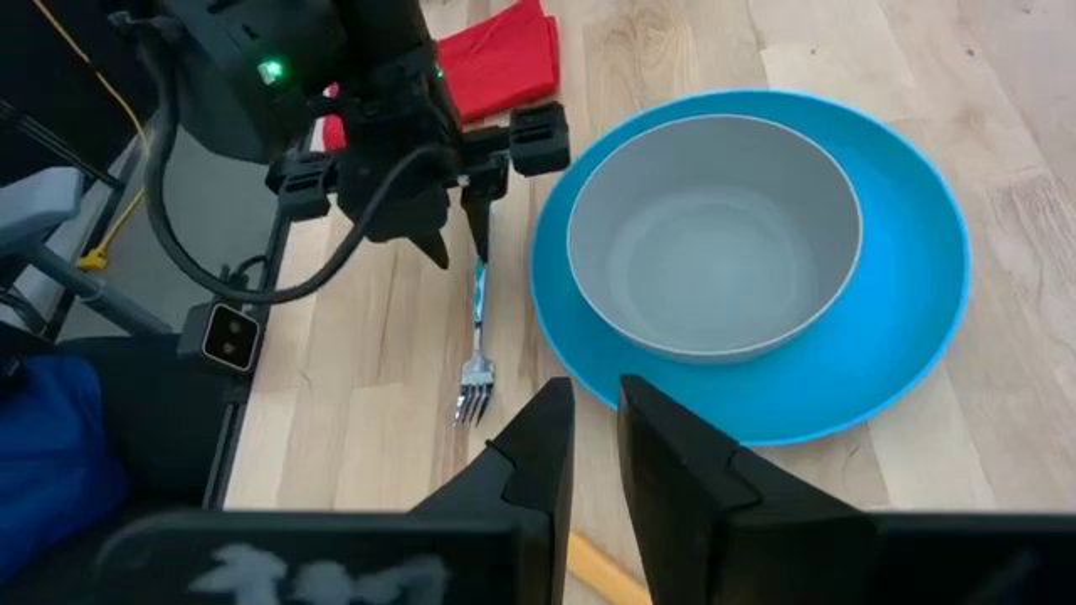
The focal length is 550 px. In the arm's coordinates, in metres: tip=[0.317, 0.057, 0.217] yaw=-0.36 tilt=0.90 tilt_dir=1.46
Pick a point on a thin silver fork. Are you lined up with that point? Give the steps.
Thin silver fork: at (476, 380)
Going straight down, the gripper lands at: (680, 528)
Error right in the image ≈ -0.123 m
Error up in the image ≈ 0.096 m
Image right, in the arm's axes = (cos(yaw), sin(yaw)) = (cos(-0.36), sin(-0.36)) = (0.936, -0.352)
Image up, in the arm's axes = (-sin(yaw), cos(yaw)) = (0.352, 0.936)
Move = error right * image right + error up * image up = -0.123 * (0.936, -0.352) + 0.096 * (0.352, 0.936) = (-0.081, 0.133) m
Goal = tip + move = (0.317, 0.057) + (-0.081, 0.133) = (0.236, 0.190) m
Distance to move = sqrt((-0.081)^2 + 0.133^2) = 0.156 m
Lined up (within 0.02 m)? 0.156 >= 0.02, so no
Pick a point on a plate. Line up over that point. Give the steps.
Plate: at (785, 397)
Going straight down, the gripper lands at: (680, 528)
Error right in the image ≈ 0.066 m
Error up in the image ≈ 0.064 m
Image right, in the arm's axes = (cos(yaw), sin(yaw)) = (cos(-0.36), sin(-0.36)) = (0.936, -0.352)
Image up, in the arm's axes = (-sin(yaw), cos(yaw)) = (0.352, 0.936)
Move = error right * image right + error up * image up = 0.066 * (0.936, -0.352) + 0.064 * (0.352, 0.936) = (0.084, 0.037) m
Goal = tip + move = (0.317, 0.057) + (0.084, 0.037) = (0.401, 0.094) m
Distance to move = sqrt(0.084^2 + 0.037^2) = 0.092 m
Already lined up (within 0.02 m)? 0.092 >= 0.02, so no
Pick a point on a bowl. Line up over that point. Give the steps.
Bowl: at (715, 224)
Going straight down, the gripper lands at: (680, 528)
Error right in the image ≈ 0.046 m
Error up in the image ≈ 0.187 m
Image right, in the arm's axes = (cos(yaw), sin(yaw)) = (cos(-0.36), sin(-0.36)) = (0.936, -0.352)
Image up, in the arm's axes = (-sin(yaw), cos(yaw)) = (0.352, 0.936)
Move = error right * image right + error up * image up = 0.046 * (0.936, -0.352) + 0.187 * (0.352, 0.936) = (0.109, 0.159) m
Goal = tip + move = (0.317, 0.057) + (0.109, 0.159) = (0.426, 0.216) m
Distance to move = sqrt(0.109^2 + 0.159^2) = 0.193 m
Already lined up (within 0.02 m)? 0.193 >= 0.02, so no
